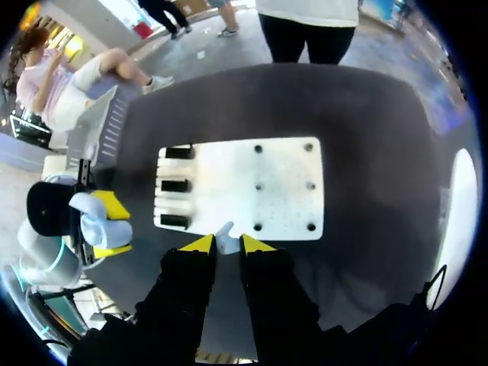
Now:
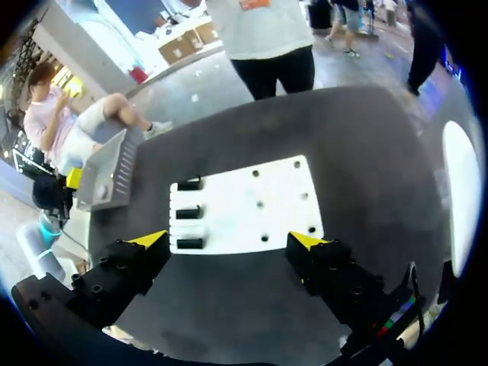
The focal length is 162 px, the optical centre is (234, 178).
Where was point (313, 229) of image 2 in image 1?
[313, 226]
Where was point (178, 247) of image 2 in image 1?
[162, 222]
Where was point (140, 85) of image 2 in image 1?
[144, 40]
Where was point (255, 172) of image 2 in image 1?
[257, 148]
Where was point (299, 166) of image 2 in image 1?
[310, 150]
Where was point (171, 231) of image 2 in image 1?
[157, 202]
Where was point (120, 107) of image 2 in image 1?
[119, 62]
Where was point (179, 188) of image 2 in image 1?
[167, 155]
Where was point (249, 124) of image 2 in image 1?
[258, 89]
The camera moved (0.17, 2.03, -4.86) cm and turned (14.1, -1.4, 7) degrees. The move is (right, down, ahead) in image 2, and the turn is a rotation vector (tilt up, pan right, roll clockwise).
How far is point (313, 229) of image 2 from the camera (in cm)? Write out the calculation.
In image 1: (313, 226)
Lens distortion: too large to triangulate
Estimated depth ~ 23.2 cm
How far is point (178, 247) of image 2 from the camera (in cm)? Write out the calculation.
In image 1: (162, 222)
Lens distortion: too large to triangulate
Estimated depth ~ 27.4 cm
